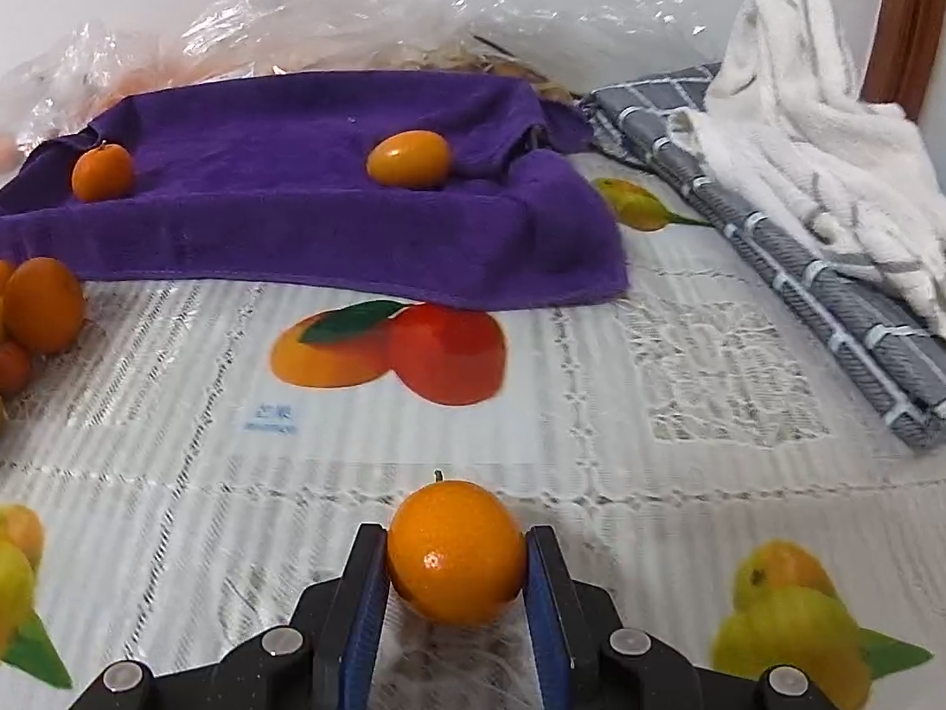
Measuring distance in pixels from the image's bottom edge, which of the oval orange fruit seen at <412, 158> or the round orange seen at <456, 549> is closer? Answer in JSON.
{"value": "the round orange"}
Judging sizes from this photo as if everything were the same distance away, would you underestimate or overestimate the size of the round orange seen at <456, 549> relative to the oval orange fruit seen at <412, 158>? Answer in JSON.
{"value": "overestimate"}
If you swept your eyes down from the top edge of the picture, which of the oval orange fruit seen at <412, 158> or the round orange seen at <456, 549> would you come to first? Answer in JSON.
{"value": "the oval orange fruit"}
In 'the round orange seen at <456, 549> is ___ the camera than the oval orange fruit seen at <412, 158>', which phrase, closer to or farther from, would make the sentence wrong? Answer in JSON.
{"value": "farther from"}
